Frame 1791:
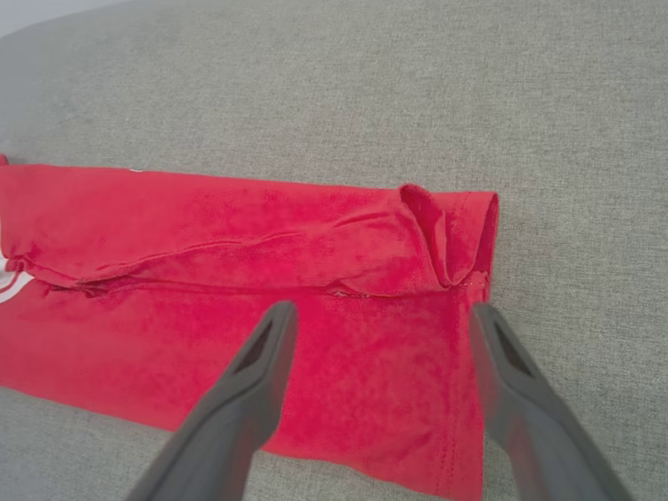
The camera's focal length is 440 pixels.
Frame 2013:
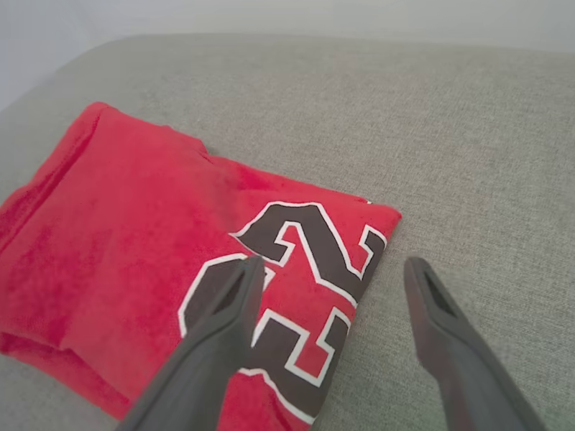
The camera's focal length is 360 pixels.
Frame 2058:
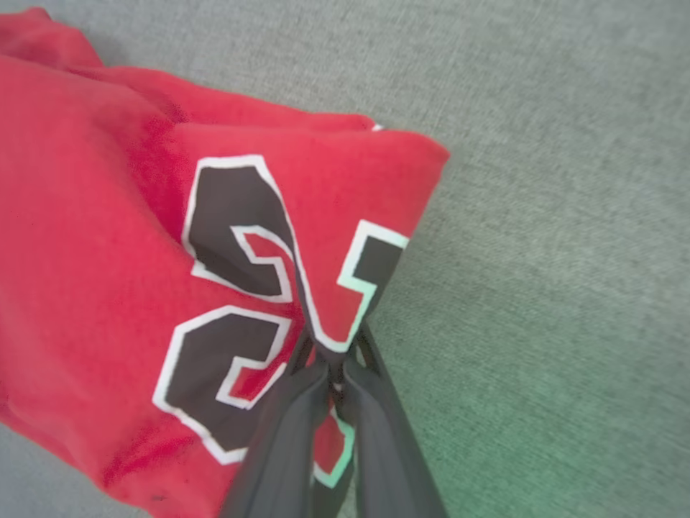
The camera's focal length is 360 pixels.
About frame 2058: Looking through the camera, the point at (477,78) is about 11.4 centimetres away.
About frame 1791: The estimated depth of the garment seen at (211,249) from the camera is 24.5 centimetres.
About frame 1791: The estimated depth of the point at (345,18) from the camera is 32.1 centimetres.
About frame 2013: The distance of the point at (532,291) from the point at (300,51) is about 31.5 centimetres.
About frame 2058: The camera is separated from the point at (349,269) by 7.1 centimetres.
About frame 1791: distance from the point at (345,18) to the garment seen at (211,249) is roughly 20.3 centimetres
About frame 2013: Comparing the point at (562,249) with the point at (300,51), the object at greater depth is the point at (300,51).
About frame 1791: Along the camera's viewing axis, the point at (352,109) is 27.1 centimetres out.
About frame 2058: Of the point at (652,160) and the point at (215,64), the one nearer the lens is the point at (652,160).
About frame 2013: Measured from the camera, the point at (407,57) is 31.0 centimetres away.
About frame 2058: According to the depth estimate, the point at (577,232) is 10.4 centimetres from the camera.
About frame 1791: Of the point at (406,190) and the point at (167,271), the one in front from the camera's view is the point at (406,190).
